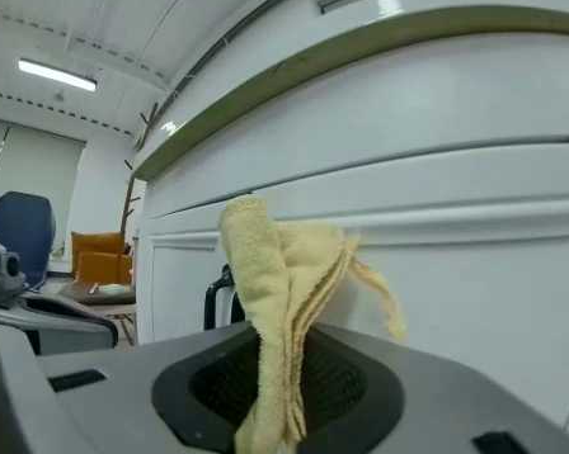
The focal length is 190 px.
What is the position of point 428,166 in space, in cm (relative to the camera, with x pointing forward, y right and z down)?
(9.0, 8.1, -3.4)

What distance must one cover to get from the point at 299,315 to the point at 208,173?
19.4cm

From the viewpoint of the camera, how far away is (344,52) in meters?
0.116

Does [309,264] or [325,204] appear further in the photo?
[325,204]

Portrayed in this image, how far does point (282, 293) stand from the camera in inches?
3.81

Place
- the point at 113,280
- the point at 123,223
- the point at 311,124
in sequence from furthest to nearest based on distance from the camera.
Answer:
the point at 113,280 > the point at 123,223 > the point at 311,124

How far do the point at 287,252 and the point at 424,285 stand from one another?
78 millimetres

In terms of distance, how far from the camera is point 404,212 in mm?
97

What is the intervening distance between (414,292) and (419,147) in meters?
0.083

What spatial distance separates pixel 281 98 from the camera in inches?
6.45

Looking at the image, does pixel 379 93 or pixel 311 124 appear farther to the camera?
pixel 311 124

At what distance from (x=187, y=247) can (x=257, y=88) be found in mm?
203

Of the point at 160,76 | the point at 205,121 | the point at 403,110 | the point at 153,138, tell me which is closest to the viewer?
the point at 403,110

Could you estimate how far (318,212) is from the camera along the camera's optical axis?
129 millimetres

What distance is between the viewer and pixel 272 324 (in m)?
0.091

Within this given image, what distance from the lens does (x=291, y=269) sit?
0.339 feet

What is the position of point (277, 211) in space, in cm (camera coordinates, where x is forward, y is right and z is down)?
(15.0, -0.6, -1.3)

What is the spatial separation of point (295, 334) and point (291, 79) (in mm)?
197

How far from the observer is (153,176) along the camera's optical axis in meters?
0.348

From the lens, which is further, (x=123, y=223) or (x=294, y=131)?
(x=123, y=223)

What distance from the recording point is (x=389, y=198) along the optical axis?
0.103 meters

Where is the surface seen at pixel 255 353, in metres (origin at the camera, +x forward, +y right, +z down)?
(0.086, -0.015, 0.064)
